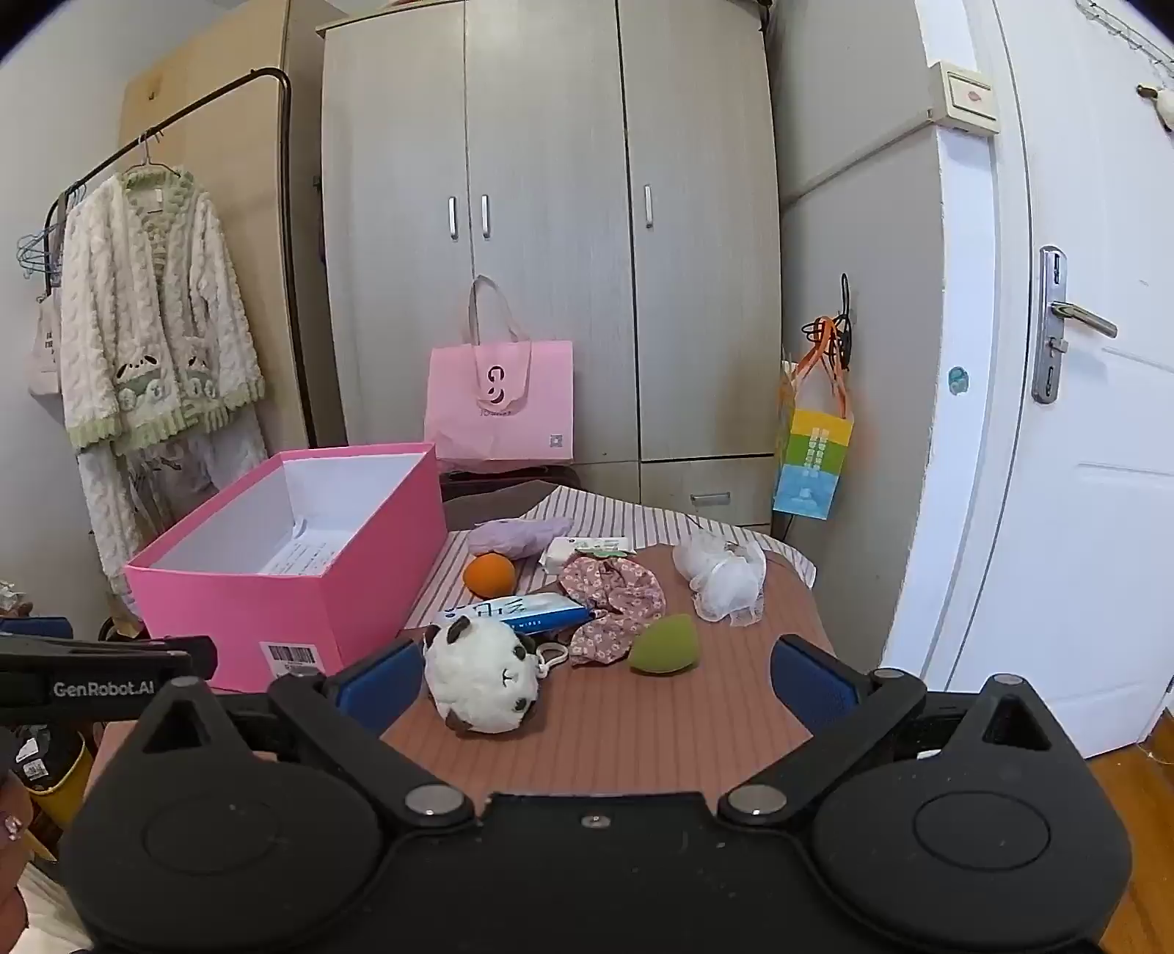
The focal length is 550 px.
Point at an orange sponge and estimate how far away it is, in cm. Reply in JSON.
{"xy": [490, 574], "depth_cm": 48.1}
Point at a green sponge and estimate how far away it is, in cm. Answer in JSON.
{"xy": [662, 646], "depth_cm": 38.4}
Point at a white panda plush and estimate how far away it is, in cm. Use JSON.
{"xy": [481, 679], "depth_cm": 31.4}
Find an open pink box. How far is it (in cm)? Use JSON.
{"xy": [243, 588], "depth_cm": 31.1}
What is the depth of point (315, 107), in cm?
101.8
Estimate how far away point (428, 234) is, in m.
1.06
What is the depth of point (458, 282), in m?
1.11
